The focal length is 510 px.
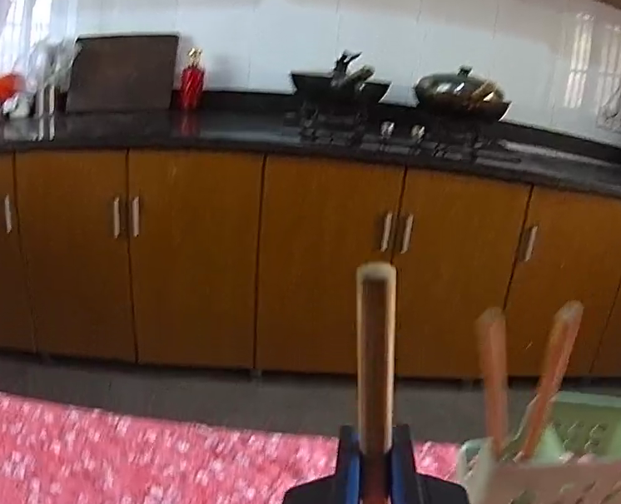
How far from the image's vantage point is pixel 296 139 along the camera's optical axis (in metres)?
1.40

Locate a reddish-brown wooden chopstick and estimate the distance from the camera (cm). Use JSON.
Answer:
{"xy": [377, 358], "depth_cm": 9.8}

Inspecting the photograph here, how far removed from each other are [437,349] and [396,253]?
0.36m

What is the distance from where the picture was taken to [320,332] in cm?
154.5

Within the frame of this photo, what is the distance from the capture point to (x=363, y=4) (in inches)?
68.46

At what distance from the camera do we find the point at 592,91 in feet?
6.02

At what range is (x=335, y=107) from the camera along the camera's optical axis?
1542mm

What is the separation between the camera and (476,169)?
136.6 cm

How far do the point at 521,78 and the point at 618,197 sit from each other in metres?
0.69

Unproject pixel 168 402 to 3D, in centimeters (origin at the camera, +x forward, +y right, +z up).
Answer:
(147.3, -44.1, -44.4)

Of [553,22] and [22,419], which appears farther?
[553,22]

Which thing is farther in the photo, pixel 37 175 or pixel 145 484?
pixel 37 175

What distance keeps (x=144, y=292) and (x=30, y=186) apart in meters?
0.48

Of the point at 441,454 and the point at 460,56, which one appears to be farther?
the point at 460,56

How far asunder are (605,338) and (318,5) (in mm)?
1593

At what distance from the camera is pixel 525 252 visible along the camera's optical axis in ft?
4.77

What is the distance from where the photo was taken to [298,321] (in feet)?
5.02

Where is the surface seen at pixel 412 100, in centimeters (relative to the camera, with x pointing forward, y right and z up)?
(185.5, 37.1, 58.2)
